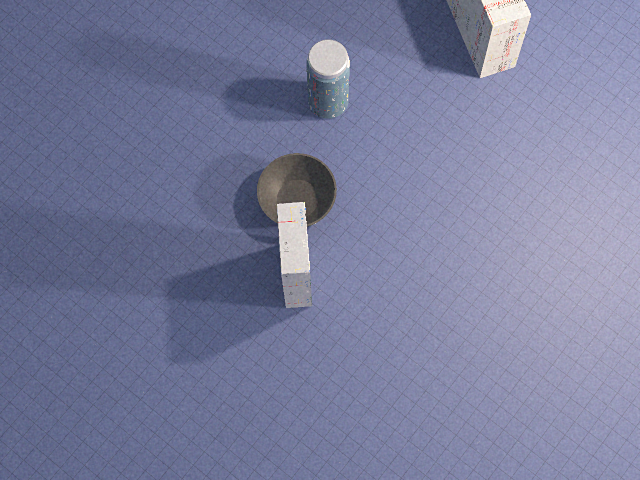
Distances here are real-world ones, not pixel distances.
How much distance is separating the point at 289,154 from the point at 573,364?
51.7 centimetres

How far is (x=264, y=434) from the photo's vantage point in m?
1.740

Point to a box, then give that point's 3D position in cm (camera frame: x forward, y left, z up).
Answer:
[294,254], at (164.5, 3.4, -1.9)

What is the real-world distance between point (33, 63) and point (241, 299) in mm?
512

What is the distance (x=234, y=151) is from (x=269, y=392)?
1.242 ft

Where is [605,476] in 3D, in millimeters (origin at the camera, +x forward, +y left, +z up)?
(1716, -399, -331)

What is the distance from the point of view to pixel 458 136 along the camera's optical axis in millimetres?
1883

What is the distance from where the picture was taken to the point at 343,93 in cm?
182.7

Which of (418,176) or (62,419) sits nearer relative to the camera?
(62,419)

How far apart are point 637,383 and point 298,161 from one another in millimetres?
591

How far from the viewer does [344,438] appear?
173.7 centimetres

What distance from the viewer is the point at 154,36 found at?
76.52 inches

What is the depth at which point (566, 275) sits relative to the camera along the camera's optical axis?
1.810m

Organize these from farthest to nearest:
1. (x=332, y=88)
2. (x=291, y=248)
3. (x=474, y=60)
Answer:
(x=474, y=60) > (x=332, y=88) > (x=291, y=248)

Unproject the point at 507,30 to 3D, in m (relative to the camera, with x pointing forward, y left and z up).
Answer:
(1.784, -0.273, 0.305)

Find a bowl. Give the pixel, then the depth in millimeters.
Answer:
(297, 186), 1855 millimeters

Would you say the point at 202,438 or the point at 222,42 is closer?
the point at 202,438

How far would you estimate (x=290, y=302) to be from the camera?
1.771 meters

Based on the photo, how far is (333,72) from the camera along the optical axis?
1753mm
